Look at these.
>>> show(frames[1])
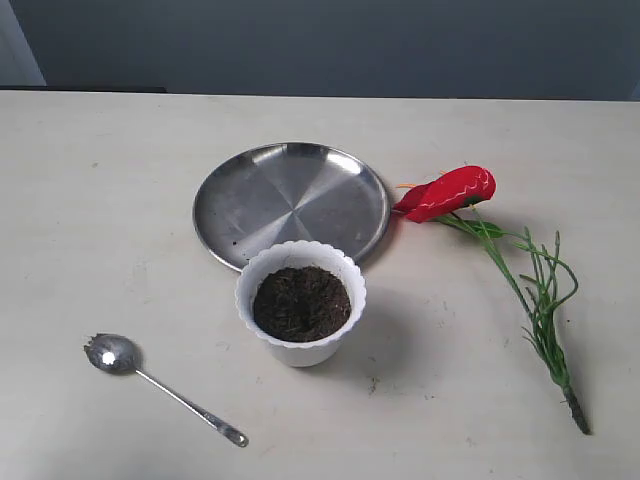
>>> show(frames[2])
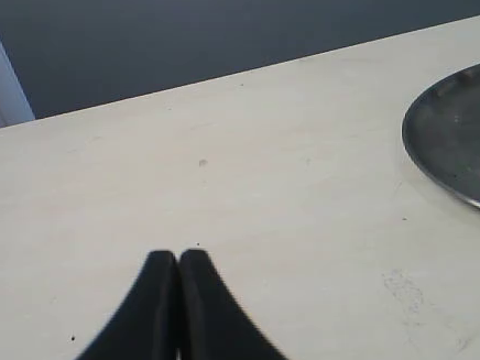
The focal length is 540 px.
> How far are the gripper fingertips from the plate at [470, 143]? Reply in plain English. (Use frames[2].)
I estimate 40.9 cm.
